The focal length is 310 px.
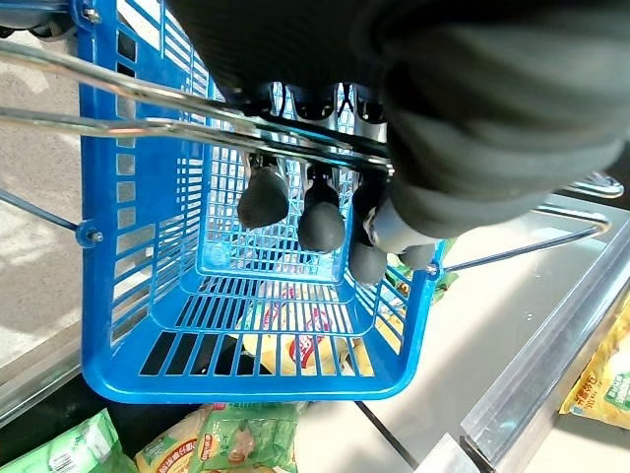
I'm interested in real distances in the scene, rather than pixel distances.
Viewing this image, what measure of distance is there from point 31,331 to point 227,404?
14.03 inches

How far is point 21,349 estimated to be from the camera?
0.51m

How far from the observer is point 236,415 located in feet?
1.74

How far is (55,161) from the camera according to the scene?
480mm

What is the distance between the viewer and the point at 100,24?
0.16 m

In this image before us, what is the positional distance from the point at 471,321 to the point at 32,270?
2.749ft

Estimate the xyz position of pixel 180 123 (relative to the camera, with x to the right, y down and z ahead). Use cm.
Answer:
(-4.6, -4.3, 10.0)

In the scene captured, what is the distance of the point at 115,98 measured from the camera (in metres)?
0.17

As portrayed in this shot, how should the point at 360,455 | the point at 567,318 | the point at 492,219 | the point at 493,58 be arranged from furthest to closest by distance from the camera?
the point at 360,455, the point at 567,318, the point at 492,219, the point at 493,58

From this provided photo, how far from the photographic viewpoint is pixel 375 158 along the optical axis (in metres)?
0.12

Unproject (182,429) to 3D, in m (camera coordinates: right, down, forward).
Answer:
(-0.251, 0.315, 0.553)

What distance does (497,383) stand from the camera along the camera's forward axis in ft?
0.94

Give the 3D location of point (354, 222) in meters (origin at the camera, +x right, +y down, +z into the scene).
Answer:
(0.013, -0.013, 0.125)

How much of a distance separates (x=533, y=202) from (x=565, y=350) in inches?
12.39

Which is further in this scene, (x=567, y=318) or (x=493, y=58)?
(x=567, y=318)

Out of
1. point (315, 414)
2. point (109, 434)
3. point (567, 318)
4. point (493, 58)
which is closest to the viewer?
point (493, 58)

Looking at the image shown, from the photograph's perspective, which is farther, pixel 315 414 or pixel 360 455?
pixel 315 414

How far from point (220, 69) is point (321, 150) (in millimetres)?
43

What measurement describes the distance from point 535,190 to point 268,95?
79 millimetres

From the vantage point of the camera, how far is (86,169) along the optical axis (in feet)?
0.55

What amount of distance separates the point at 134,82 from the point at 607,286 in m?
0.45

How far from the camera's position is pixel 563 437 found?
473 millimetres
